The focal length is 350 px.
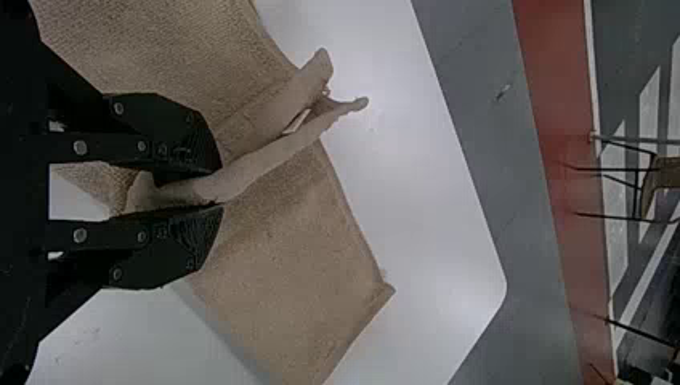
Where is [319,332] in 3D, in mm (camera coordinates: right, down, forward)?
(-22, 157, 385)

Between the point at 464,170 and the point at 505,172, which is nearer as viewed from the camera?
the point at 464,170

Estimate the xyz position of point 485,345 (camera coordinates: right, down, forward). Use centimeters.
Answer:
(105.7, 112.9, 251.8)

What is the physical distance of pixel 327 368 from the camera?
1.261 ft

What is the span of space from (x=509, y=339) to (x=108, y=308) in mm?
3118

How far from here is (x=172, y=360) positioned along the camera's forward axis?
0.303m

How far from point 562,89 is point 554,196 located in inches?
32.29

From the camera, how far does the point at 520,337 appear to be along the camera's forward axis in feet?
9.416

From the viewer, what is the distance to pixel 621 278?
173.90 inches

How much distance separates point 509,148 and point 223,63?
7.176ft

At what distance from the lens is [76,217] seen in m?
0.240

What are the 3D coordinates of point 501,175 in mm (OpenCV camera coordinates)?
(999, -96, 2150)

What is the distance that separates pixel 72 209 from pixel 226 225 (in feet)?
0.353

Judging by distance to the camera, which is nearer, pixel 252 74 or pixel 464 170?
pixel 252 74

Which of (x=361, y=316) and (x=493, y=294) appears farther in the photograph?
(x=493, y=294)

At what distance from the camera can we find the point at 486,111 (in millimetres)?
1916

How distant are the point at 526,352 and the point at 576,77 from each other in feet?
7.539

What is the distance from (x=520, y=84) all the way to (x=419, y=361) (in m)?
2.029

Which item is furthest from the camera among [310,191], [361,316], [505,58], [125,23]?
[505,58]

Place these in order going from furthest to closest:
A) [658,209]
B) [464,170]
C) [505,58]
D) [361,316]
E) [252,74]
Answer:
[658,209] → [505,58] → [464,170] → [361,316] → [252,74]

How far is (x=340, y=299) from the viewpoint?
397mm

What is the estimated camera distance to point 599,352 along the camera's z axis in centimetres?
443.4

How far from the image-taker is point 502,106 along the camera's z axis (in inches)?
78.81
